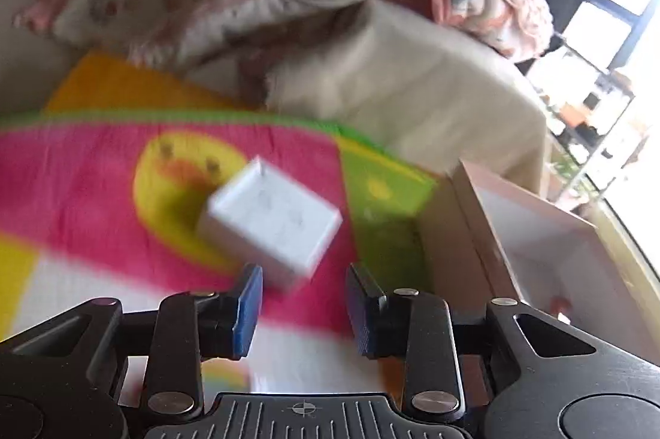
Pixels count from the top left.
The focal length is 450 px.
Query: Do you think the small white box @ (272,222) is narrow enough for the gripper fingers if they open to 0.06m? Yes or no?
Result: No.
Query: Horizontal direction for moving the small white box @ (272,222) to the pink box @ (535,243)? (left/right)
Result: Right.
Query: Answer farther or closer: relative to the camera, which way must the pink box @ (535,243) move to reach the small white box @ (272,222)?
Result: Closer.
